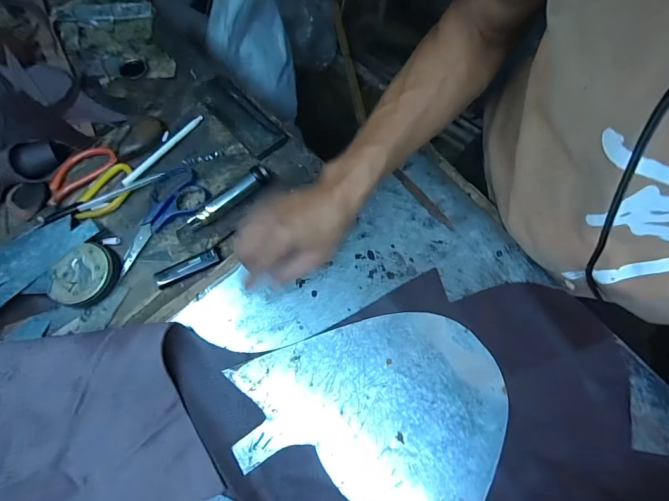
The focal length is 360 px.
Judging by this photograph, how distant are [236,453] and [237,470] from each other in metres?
0.015

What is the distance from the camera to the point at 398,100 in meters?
0.365

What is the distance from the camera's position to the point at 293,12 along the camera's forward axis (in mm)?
1414

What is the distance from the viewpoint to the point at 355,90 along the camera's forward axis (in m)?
1.586

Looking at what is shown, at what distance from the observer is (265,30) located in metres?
1.004

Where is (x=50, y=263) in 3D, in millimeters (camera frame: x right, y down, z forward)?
(-336, 16, 438)

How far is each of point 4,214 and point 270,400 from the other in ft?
1.374

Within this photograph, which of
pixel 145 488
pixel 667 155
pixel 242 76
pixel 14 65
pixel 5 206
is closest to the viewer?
pixel 667 155

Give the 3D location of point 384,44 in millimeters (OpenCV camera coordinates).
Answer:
(229, -928, 1622)

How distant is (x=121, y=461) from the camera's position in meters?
0.374

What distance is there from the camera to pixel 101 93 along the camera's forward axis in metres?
0.559

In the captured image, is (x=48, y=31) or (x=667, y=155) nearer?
(x=667, y=155)

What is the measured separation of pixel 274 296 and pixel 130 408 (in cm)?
18.3

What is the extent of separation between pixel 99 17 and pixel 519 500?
2.946 feet

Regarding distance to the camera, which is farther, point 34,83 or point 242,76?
point 242,76

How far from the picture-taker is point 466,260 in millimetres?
440

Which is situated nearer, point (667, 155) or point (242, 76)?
point (667, 155)

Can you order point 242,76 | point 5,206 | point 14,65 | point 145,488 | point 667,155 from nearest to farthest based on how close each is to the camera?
point 667,155 → point 145,488 → point 5,206 → point 14,65 → point 242,76

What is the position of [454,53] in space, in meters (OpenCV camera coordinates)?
(0.116, -0.189, 0.345)

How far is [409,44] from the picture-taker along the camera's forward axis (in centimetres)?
163.8

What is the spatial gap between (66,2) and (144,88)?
23.3 centimetres

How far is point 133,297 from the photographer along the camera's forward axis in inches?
17.87

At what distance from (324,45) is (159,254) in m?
1.360
